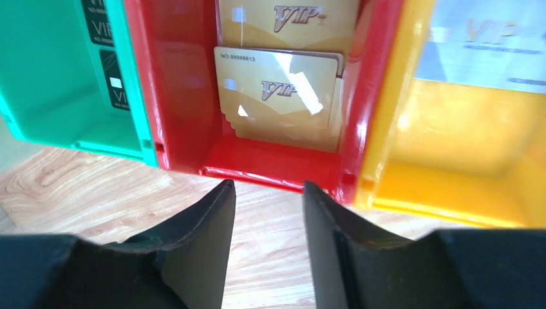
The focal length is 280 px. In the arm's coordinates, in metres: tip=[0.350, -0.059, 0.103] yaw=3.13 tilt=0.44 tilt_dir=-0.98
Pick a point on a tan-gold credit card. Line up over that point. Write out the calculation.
Tan-gold credit card: at (275, 85)
Where the gripper would land: (290, 126)
Error right in the image ≈ -0.010 m
Error up in the image ≈ 0.033 m
Image right, in the arm's axes = (cos(yaw), sin(yaw)) = (cos(3.13), sin(3.13)) = (-1.000, 0.012)
Image up, in the arm's axes = (-sin(yaw), cos(yaw)) = (-0.012, -1.000)
Move = error right × image right + error up × image up = -0.010 × (-1.000, 0.012) + 0.033 × (-0.012, -1.000) = (0.010, -0.033) m
Goal = tip + move = (0.350, -0.059) + (0.010, -0.033) = (0.360, -0.092) m
Distance to move = √(0.010² + (-0.033)²) = 0.034 m
Lined up to begin with (within 0.02 m)? 0.034 ≥ 0.02, so no
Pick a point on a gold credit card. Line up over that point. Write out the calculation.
Gold credit card: at (310, 25)
Where the gripper would land: (290, 126)
Error right in the image ≈ 0.012 m
Error up in the image ≈ 0.073 m
Image right, in the arm's axes = (cos(yaw), sin(yaw)) = (cos(3.13), sin(3.13)) = (-1.000, 0.012)
Image up, in the arm's axes = (-sin(yaw), cos(yaw)) = (-0.012, -1.000)
Move = error right × image right + error up × image up = 0.012 × (-1.000, 0.012) + 0.073 × (-0.012, -1.000) = (-0.013, -0.073) m
Goal = tip + move = (0.350, -0.059) + (-0.013, -0.073) = (0.337, -0.132) m
Distance to move = √((-0.013)² + (-0.073)²) = 0.074 m
Lined up to begin with (within 0.02 m)? 0.074 ≥ 0.02, so no
